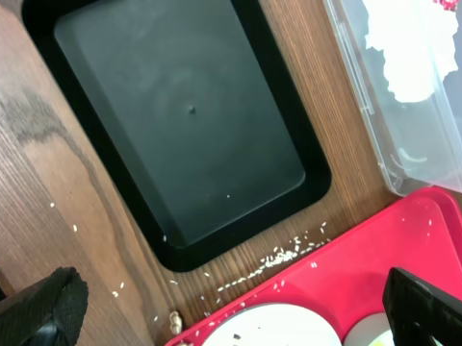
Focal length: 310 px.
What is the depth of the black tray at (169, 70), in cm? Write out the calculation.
True span ≈ 20.7 cm
Edges: (92, 144), (275, 43)
Apparent span = √((275 − 92)² + (144 − 43)²) = 209 px
Depth = focal length × true span / apparent span = 310 × 20.7 / 209 = 30.7 cm
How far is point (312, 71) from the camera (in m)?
0.336
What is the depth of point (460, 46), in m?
0.366
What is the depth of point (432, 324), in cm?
7.3
